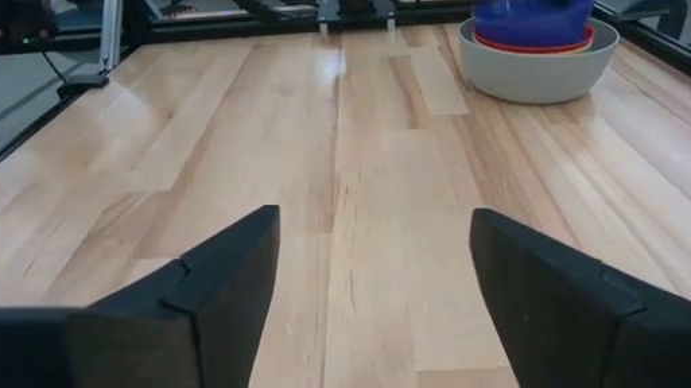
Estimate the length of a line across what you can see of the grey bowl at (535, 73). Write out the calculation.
Physical span ≈ 14.0 cm
Opposite edges: (464, 61), (609, 61)
Apparent span = 609 - 464 = 145 px
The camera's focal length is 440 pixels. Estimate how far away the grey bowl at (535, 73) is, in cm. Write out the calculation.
Distance = focal length * physical span / apparent span = 440 * 14.0 / 145 = 42.5 cm
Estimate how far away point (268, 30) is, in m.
0.705
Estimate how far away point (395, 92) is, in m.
0.495
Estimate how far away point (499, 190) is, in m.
0.338
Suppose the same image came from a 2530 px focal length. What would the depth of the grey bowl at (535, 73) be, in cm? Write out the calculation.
Distance = focal length * physical span / apparent span = 2530 * 14.0 / 145 = 244.3 cm
